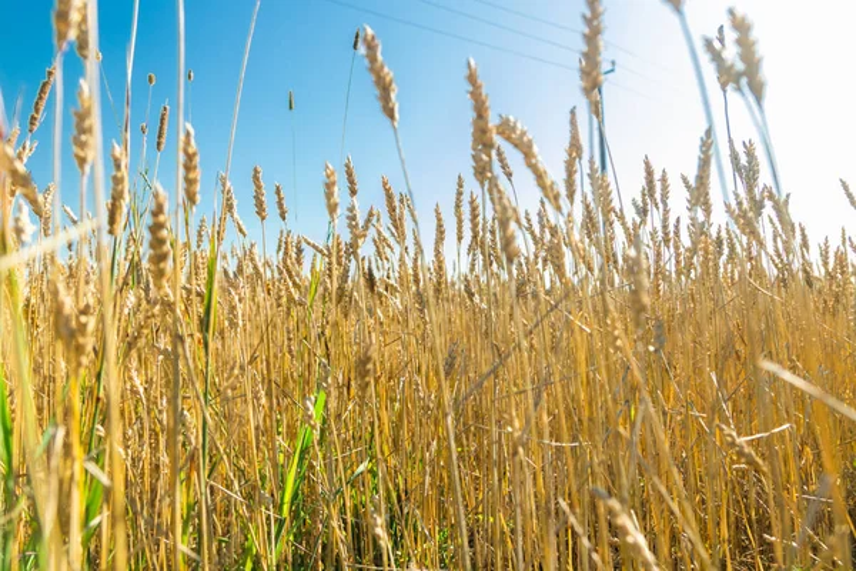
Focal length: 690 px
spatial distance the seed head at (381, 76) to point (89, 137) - 8 inches.
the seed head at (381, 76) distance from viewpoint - 19 inches.
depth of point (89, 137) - 14 inches.
